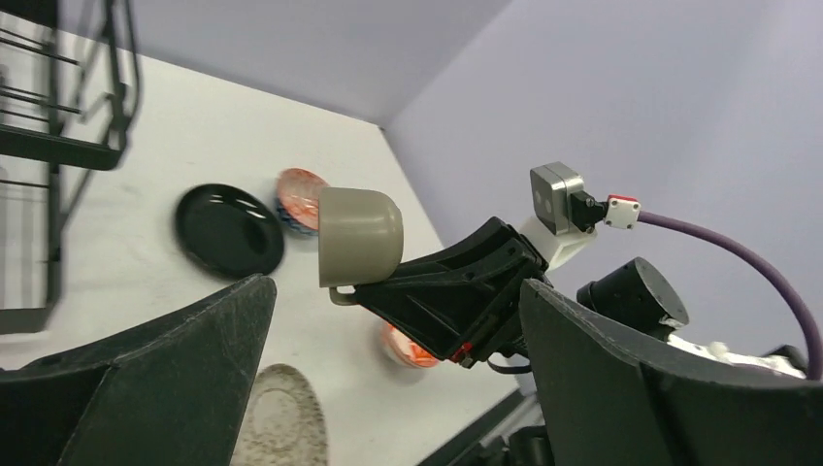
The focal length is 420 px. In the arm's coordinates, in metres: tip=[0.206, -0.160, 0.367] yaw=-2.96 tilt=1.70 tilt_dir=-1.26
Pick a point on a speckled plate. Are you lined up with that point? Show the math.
Speckled plate: at (281, 439)
Where the gripper would land if lowered vertically: below the picture
Error right in the picture ≈ 0.149 m
Error up in the picture ≈ 0.103 m
Picture right, in the arm's axes = (cos(yaw), sin(yaw)) = (cos(-2.96), sin(-2.96)) = (-0.984, -0.181)
Picture up, in the arm's axes = (-sin(yaw), cos(yaw)) = (0.181, -0.984)
Move = error right × picture right + error up × picture up = 0.149 × (-0.984, -0.181) + 0.103 × (0.181, -0.984) = (-0.128, -0.128) m
Target = tip + move = (0.206, -0.160) + (-0.128, -0.128) = (0.078, -0.288) m
Distance to move = √((-0.128)² + (-0.128)²) = 0.181 m
Lined up (within 0.02 m)? 0.181 ≥ 0.02, so no
